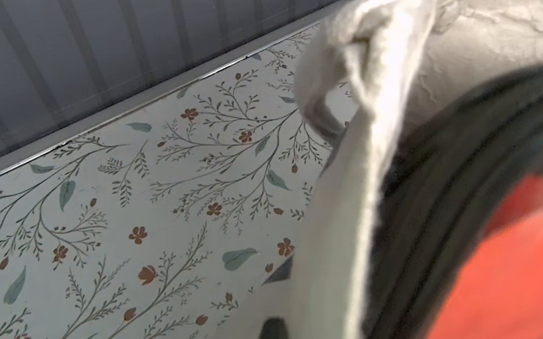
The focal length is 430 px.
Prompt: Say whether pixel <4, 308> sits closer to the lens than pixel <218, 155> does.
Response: Yes.

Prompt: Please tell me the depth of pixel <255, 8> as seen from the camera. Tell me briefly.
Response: In camera coordinates, pixel <255, 8> has a depth of 55.5 centimetres.

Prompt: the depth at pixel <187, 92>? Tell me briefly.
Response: From the viewpoint of this photo, pixel <187, 92> is 52.9 centimetres away.

